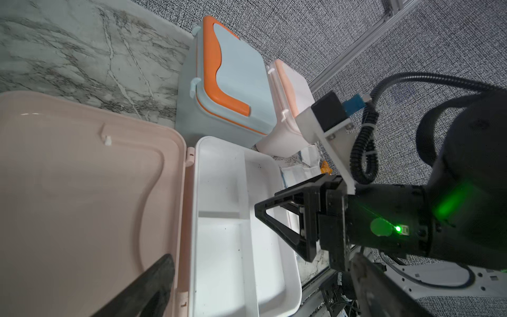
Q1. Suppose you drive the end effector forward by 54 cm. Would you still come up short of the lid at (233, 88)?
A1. nope

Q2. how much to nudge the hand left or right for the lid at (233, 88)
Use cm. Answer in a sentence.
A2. Compared with the fingertips, the lid at (233, 88) sits off to the side by 4.1 cm to the left.

